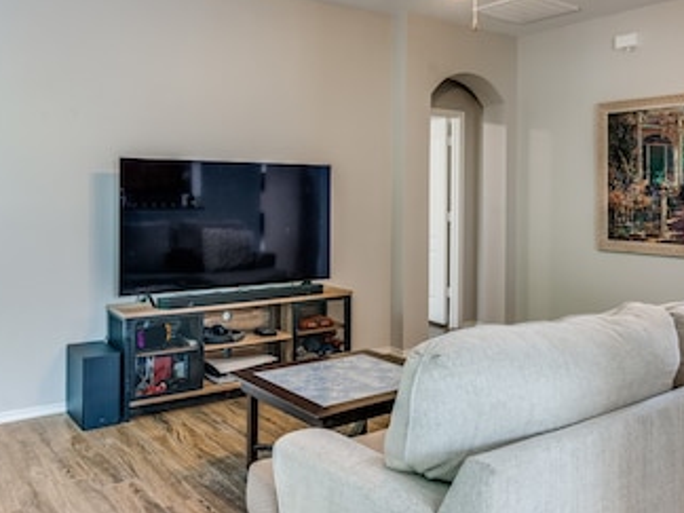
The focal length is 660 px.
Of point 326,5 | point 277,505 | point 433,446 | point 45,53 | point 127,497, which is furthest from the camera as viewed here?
point 326,5

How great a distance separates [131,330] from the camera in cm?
409

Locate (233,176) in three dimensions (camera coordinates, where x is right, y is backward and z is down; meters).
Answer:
(-0.66, -4.43, -0.53)

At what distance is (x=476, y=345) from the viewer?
142 centimetres

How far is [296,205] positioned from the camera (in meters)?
4.71

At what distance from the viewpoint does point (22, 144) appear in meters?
4.09

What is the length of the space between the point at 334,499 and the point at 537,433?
51 centimetres

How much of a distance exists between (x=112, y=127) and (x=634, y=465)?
3721 mm

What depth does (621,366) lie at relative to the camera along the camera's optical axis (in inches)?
59.7

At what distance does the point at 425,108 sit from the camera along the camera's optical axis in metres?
5.18

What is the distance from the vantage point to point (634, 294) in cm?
483

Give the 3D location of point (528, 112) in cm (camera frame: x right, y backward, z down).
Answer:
(168, -563, -129)

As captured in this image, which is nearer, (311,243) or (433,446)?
(433,446)

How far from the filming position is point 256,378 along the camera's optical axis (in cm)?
296

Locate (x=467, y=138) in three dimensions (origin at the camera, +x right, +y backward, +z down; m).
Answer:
(1.19, -6.05, -1.12)

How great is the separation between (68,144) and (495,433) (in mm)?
3537

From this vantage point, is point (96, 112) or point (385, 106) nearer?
point (96, 112)

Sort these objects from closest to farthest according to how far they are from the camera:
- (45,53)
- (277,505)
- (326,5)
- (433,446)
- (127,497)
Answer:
(433,446)
(277,505)
(127,497)
(45,53)
(326,5)

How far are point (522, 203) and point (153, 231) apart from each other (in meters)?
3.13

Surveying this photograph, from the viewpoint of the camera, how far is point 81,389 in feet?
13.0

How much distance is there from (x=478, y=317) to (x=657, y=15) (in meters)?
3.15

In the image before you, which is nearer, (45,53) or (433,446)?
(433,446)

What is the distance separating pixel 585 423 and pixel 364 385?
1.45m
